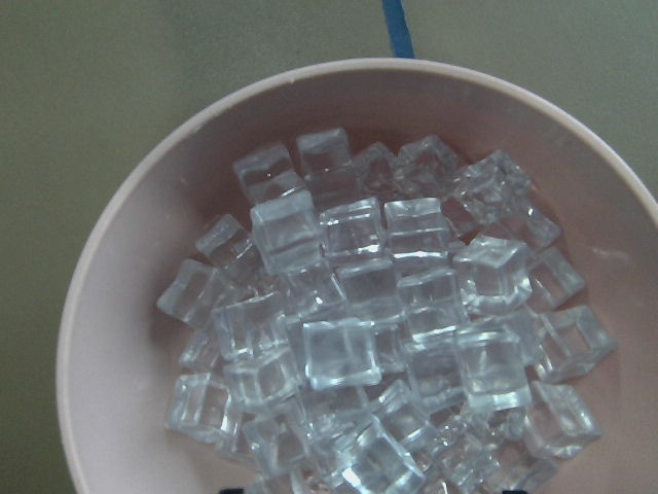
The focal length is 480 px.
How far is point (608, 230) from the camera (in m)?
0.163
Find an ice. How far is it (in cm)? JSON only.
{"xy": [577, 342], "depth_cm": 18.3}
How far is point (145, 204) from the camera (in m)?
0.154
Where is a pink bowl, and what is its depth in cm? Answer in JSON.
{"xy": [119, 349], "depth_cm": 17.2}
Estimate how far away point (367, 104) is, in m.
0.163
